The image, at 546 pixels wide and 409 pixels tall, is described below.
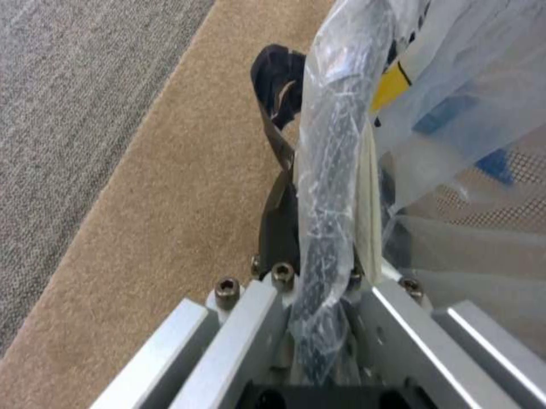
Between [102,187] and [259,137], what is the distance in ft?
0.691

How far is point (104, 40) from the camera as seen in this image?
42.1 cm

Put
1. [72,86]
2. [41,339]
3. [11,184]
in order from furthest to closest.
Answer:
[72,86]
[11,184]
[41,339]

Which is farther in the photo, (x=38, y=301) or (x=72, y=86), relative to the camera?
(x=72, y=86)

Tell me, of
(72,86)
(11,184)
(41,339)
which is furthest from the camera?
(72,86)

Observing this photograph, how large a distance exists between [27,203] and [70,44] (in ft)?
0.644

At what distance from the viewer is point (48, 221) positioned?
0.341 meters

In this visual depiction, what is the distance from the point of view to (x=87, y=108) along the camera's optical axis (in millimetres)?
388

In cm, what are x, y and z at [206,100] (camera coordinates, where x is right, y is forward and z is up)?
(-9.4, 39.1, 11.3)

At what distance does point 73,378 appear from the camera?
29.0cm

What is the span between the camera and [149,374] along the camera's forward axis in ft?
0.210

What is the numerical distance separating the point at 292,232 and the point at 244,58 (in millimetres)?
350

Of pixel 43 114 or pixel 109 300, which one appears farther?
pixel 43 114

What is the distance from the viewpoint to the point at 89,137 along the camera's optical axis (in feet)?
1.230

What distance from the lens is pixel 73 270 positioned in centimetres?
32.1

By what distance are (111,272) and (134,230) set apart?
1.72 inches

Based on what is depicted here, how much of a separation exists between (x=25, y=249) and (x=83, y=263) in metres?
0.077

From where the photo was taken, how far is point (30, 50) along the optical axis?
411 millimetres

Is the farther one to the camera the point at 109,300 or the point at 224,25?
the point at 224,25

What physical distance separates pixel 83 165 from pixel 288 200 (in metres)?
0.354

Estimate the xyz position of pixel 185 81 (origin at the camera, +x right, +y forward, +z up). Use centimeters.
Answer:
(-12.6, 39.9, 13.5)

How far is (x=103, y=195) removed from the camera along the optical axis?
0.348 m

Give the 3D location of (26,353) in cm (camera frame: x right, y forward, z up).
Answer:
(-26.7, 29.5, -11.9)
